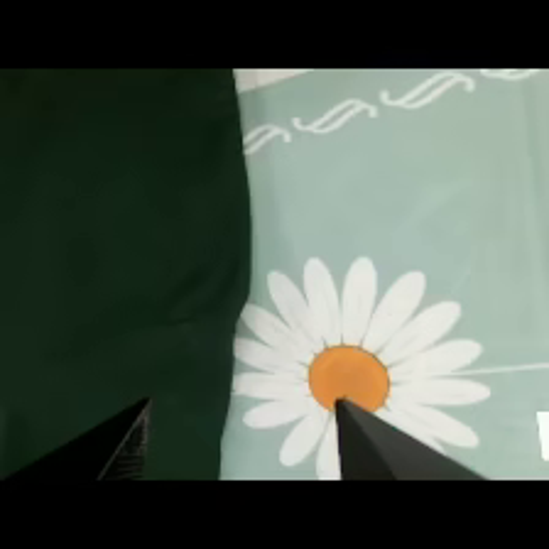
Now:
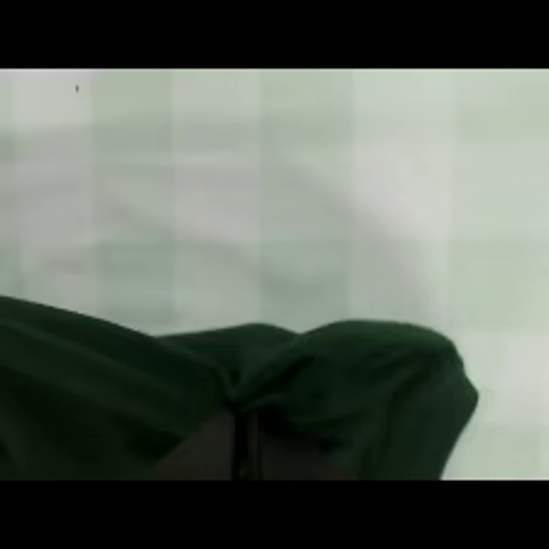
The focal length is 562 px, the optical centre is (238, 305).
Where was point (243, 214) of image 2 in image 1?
out of view
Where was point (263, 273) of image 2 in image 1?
out of view
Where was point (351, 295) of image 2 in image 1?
out of view
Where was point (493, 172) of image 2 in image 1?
out of view
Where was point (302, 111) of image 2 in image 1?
out of view
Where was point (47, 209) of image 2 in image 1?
out of view
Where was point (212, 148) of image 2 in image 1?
out of view
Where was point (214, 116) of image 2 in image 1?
out of view
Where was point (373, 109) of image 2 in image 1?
out of view
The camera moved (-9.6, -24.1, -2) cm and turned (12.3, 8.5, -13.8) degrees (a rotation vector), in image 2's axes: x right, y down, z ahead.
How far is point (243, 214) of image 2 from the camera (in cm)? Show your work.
Match in image 1: out of view, so can't triangulate
Estimated depth ≈ 26.0 cm
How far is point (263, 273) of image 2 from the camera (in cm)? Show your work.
Match in image 1: out of view, so can't triangulate
Estimated depth ≈ 26.2 cm
